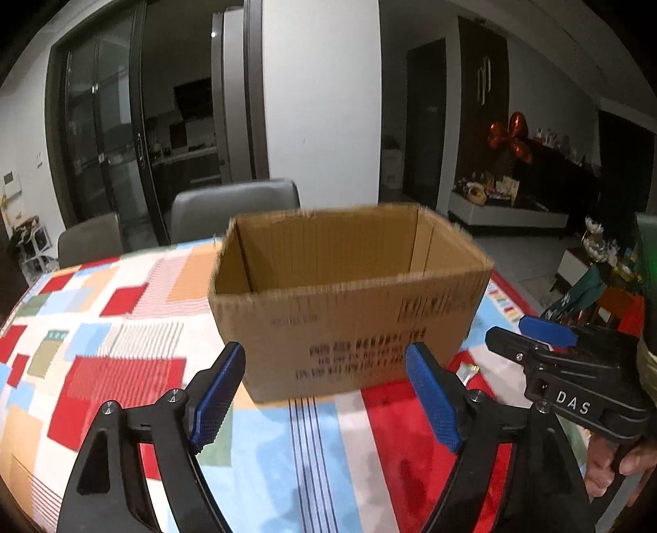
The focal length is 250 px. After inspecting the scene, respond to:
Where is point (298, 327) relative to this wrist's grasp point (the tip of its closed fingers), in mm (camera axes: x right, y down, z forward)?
(-19, 0, 48)

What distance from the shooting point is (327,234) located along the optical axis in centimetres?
29.9

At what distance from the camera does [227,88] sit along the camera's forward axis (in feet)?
3.412

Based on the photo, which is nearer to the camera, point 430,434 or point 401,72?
point 430,434

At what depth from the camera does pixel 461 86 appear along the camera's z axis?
5.111 feet

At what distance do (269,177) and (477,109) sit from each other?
2.098 meters

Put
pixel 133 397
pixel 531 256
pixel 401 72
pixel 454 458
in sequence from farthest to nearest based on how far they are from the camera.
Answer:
pixel 401 72 > pixel 531 256 > pixel 133 397 > pixel 454 458

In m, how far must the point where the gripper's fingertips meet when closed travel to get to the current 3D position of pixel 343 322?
0.054

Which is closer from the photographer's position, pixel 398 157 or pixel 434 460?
pixel 434 460

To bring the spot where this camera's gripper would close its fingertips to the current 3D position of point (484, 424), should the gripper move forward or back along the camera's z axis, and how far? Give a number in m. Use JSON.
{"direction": "back", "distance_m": 0.072}

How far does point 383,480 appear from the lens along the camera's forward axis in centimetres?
17.3

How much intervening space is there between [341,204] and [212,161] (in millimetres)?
2338

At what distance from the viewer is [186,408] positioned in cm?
6.8

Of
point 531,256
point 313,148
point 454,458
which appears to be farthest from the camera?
point 531,256

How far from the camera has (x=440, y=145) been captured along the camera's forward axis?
224.4cm

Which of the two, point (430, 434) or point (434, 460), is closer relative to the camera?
point (434, 460)

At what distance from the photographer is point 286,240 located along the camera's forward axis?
0.965 feet

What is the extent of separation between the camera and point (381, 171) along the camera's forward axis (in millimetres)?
3208

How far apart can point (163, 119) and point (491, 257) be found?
14.173 feet

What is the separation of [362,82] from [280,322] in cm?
131.6

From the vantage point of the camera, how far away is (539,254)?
193.3cm

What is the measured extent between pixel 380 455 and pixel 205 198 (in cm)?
67.9

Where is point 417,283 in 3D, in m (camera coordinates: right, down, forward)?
(0.066, 0.004, 0.173)

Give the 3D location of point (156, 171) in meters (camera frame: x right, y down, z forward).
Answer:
(-2.274, -1.439, 2.611)

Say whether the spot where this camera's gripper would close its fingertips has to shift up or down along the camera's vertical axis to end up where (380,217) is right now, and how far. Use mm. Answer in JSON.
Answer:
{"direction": "up", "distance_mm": 110}

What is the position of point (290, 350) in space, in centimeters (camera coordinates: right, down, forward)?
(-2.7, 5.7, 19.3)

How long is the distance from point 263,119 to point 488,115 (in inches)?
84.94
